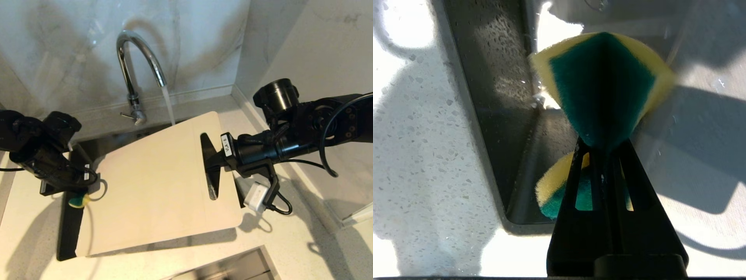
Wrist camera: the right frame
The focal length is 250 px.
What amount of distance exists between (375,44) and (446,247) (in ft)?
0.62

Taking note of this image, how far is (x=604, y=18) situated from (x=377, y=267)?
38.7cm

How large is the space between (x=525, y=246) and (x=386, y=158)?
0.471 ft

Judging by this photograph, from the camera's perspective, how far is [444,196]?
0.21 metres

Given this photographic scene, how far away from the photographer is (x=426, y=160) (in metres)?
0.19

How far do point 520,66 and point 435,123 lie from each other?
165mm

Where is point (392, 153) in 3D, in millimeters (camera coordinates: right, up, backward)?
(-117, -9, -188)

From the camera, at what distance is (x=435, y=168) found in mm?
194

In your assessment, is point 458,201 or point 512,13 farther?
point 512,13

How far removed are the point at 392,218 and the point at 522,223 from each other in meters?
0.11

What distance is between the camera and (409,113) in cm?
16.9

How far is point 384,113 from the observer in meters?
0.17

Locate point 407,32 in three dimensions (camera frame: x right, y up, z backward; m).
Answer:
(-0.081, 0.058, -0.142)

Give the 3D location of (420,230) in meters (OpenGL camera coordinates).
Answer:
(-0.126, -0.083, -0.238)

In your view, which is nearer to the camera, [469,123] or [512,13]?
[469,123]

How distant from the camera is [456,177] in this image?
0.20 metres

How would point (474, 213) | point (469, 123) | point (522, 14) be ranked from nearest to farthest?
point (469, 123), point (474, 213), point (522, 14)

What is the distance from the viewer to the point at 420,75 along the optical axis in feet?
0.51

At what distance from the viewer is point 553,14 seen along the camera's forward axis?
327 millimetres

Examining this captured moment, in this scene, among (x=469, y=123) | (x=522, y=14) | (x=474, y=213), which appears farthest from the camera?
(x=522, y=14)

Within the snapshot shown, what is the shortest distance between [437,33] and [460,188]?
11.6 centimetres

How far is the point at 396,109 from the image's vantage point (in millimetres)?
168

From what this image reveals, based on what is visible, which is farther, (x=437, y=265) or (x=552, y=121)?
(x=552, y=121)
